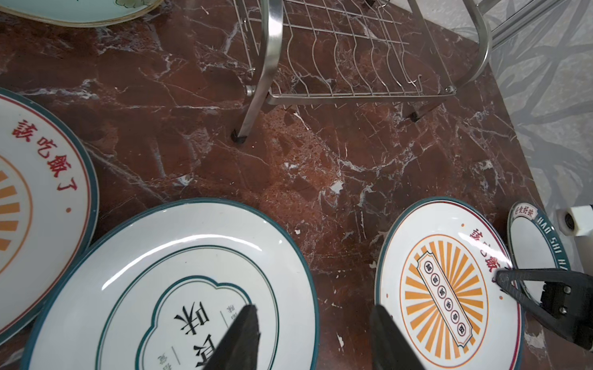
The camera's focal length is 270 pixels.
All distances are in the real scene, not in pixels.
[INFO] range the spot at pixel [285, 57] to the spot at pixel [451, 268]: 13 inches
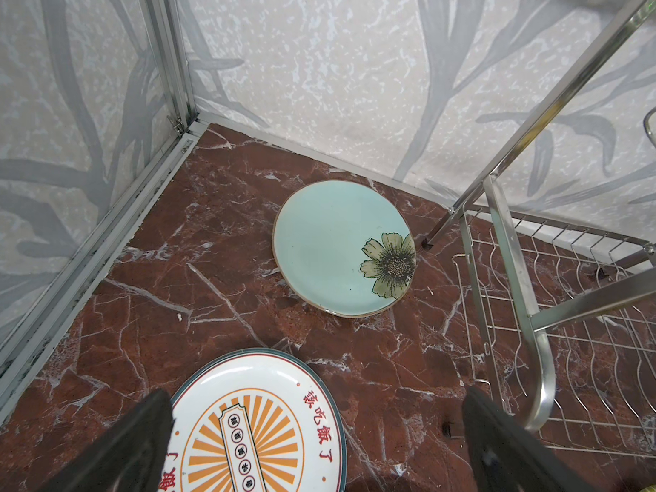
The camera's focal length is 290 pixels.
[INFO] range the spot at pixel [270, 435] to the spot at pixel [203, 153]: 15 inches
